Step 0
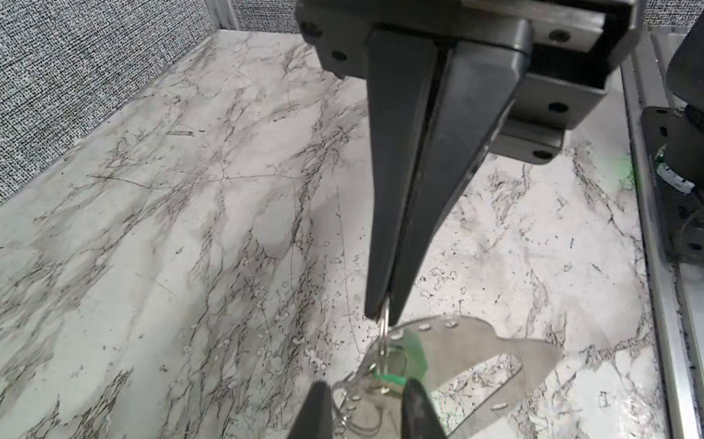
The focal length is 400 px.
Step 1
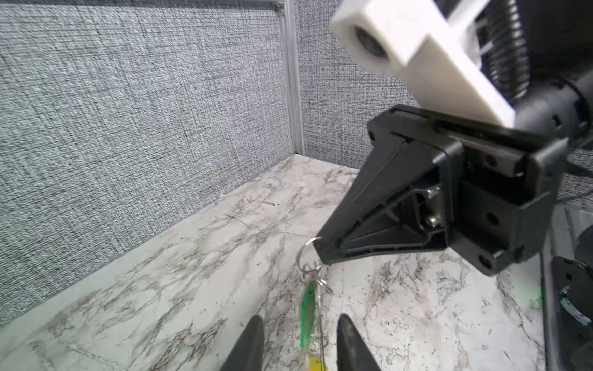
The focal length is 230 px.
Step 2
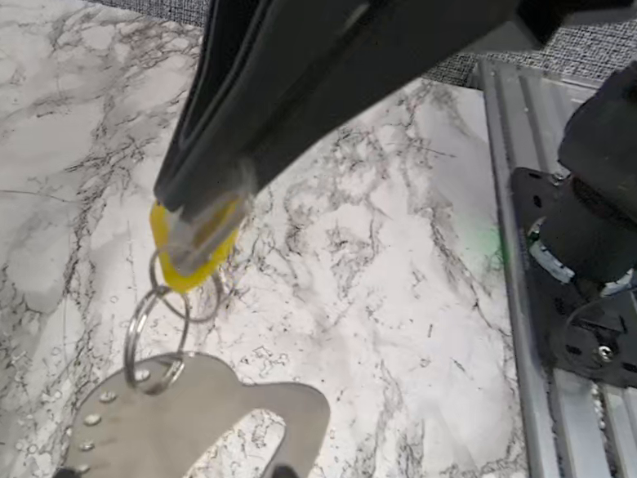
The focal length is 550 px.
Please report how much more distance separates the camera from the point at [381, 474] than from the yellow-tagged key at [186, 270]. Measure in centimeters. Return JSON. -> {"value_cm": 24.1}
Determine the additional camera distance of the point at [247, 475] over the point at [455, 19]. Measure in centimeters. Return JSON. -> {"value_cm": 21.1}
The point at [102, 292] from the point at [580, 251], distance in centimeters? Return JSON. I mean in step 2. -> {"value_cm": 34.8}
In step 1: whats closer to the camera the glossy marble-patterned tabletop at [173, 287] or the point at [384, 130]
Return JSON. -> {"value": "point at [384, 130]"}
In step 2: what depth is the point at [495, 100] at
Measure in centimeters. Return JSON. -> {"value_cm": 67.6}
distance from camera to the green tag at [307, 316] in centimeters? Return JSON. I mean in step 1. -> {"value_cm": 14.7}
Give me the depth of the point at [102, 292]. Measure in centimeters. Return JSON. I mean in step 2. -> {"value_cm": 37.4}
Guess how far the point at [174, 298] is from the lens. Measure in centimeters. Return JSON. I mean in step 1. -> {"value_cm": 40.9}
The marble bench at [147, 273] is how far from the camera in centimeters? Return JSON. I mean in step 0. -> {"value_cm": 40.5}
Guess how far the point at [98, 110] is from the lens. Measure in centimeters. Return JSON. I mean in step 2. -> {"value_cm": 50.6}
